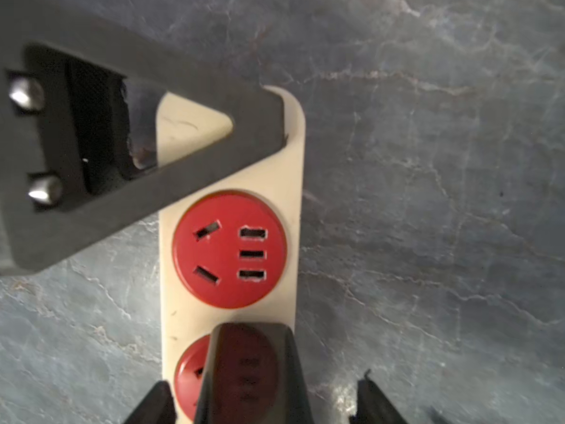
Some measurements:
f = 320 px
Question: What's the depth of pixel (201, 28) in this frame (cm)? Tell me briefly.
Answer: In camera coordinates, pixel (201, 28) has a depth of 15.2 cm.

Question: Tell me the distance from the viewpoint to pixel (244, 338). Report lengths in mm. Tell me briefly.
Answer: The distance between the lens and pixel (244, 338) is 96 mm.

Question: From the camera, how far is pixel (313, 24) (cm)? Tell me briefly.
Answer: Measured from the camera, pixel (313, 24) is 14.1 cm away.

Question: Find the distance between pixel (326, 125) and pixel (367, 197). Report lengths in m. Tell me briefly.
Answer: Going straight from pixel (326, 125) to pixel (367, 197) covers 0.034 m.

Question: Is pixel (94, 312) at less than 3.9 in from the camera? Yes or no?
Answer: No.

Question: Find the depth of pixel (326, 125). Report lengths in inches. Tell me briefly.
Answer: Seen from the camera, pixel (326, 125) lies at a depth of 5.6 in.

